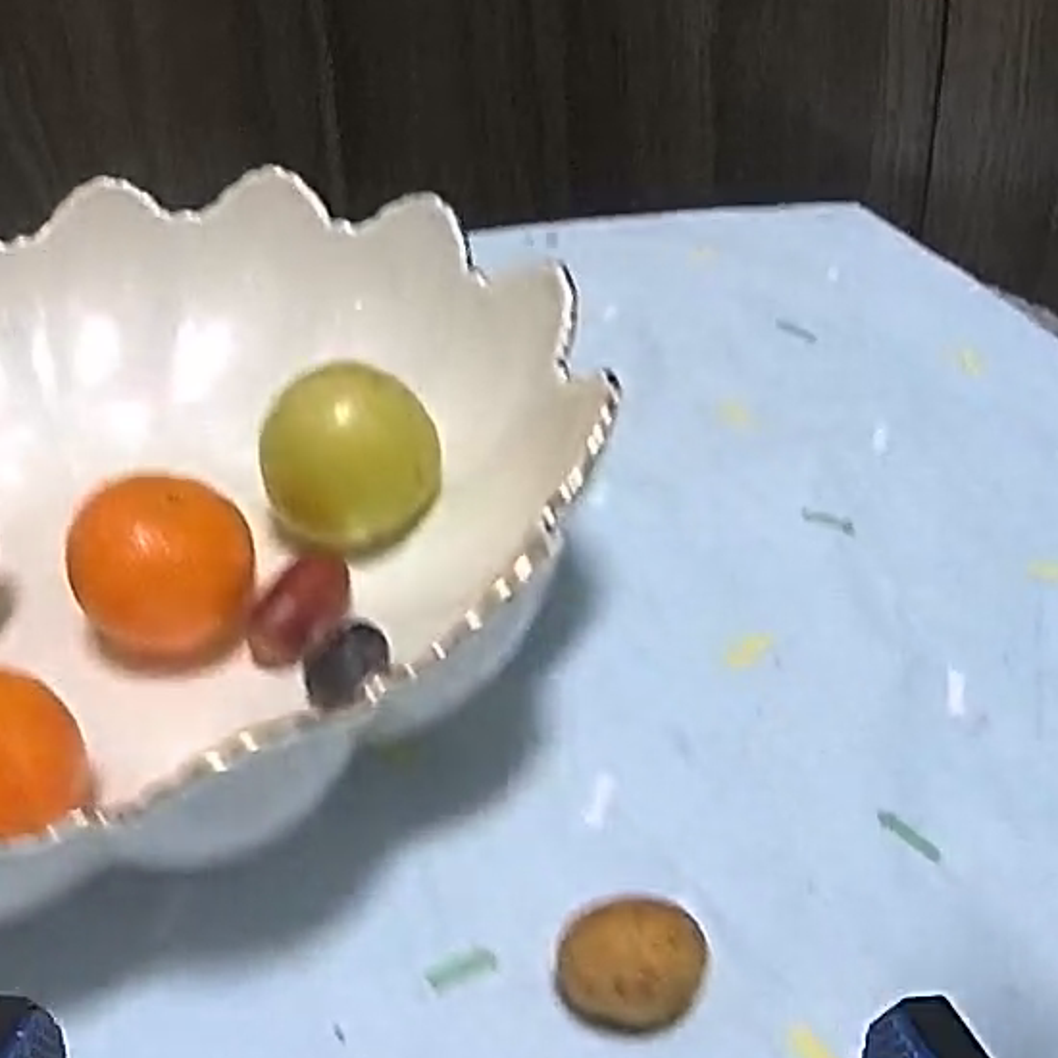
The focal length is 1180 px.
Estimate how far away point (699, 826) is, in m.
0.254
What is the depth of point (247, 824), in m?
0.208
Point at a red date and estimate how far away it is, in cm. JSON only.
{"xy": [301, 604], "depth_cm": 28.2}
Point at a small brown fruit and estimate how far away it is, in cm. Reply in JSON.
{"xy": [628, 966], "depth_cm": 20.9}
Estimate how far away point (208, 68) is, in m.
0.596
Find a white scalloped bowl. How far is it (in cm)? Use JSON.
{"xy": [95, 312], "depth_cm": 36.9}
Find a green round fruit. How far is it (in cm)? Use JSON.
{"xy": [349, 456], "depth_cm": 29.2}
